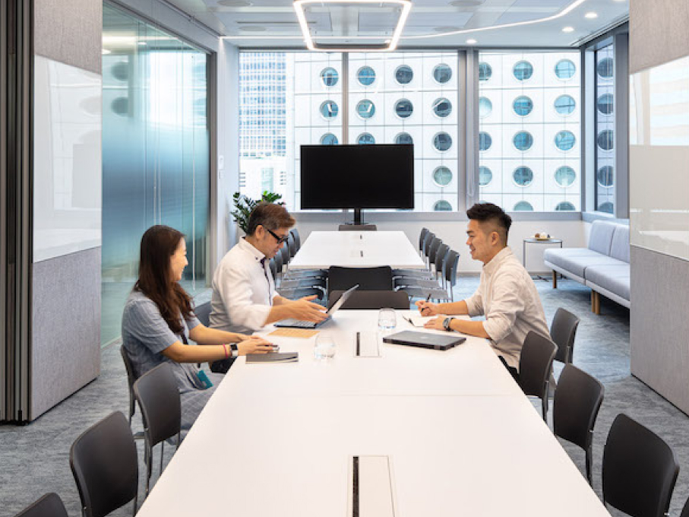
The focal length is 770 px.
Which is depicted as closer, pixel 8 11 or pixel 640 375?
pixel 8 11

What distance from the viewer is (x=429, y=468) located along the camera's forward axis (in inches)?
78.2

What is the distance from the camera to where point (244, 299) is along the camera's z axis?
397cm

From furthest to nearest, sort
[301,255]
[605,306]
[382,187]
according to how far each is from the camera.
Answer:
[382,187]
[605,306]
[301,255]

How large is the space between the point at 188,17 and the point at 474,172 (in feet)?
16.6

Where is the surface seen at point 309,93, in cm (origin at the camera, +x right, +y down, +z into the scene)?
(-55, -258, 1201)

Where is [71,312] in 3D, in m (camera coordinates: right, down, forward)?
(-1.87, 0.37, 5.25)

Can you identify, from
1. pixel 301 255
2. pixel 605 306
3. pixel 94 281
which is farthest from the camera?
pixel 605 306

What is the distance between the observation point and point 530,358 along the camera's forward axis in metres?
3.48

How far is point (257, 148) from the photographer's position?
1207cm

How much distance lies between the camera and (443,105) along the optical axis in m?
11.9

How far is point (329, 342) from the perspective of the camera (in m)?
3.24

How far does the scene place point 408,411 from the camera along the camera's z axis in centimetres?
248

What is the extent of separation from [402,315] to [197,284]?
6.04 m

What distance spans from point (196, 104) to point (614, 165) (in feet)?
18.6

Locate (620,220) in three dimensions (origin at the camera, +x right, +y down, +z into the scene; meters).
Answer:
(3.67, -0.50, 10.30)

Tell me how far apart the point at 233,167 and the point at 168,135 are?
331 cm

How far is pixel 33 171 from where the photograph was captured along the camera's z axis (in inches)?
185

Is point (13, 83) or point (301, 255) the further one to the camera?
point (301, 255)

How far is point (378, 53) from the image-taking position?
11.8 meters

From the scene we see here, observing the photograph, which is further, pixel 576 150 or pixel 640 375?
pixel 576 150

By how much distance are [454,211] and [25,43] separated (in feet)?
27.0

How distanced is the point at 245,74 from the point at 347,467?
1066 cm
